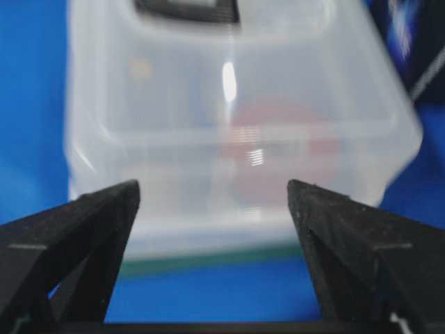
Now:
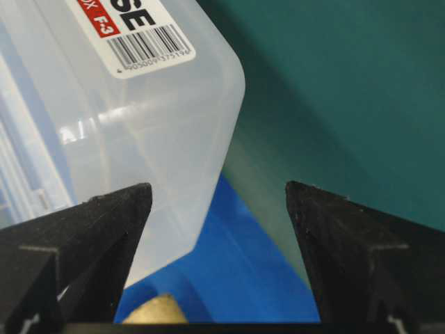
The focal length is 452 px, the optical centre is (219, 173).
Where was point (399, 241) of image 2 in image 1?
on the gripper
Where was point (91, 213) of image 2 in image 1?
on the gripper
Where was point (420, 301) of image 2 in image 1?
on the gripper
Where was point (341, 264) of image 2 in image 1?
on the gripper
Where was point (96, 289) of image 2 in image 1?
on the gripper
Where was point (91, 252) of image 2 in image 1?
on the gripper
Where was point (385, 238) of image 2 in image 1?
on the gripper
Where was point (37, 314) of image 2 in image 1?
on the gripper
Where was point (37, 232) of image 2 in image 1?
on the gripper
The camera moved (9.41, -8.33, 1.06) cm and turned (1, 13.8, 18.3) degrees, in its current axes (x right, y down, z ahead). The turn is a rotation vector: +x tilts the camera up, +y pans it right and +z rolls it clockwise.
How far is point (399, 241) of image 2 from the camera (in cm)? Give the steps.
Match in image 1: it moves with the camera, so can't triangulate
Depth ~ 9.2 cm
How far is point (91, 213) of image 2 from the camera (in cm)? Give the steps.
Match in image 1: it moves with the camera, so can't triangulate
Depth ~ 11.4 cm
